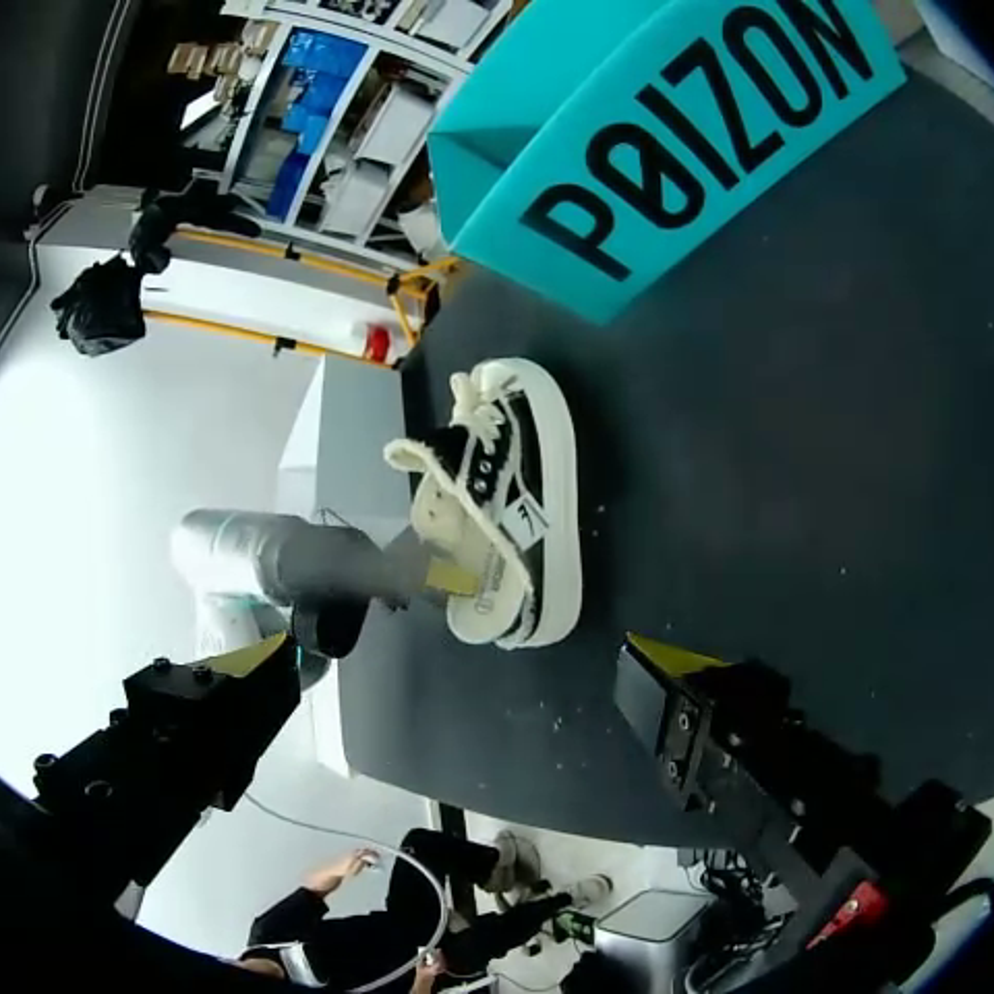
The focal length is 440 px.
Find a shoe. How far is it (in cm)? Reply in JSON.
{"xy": [495, 495], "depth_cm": 32.5}
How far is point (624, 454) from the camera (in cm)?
31.1
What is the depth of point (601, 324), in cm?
34.2
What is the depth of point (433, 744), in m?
0.474
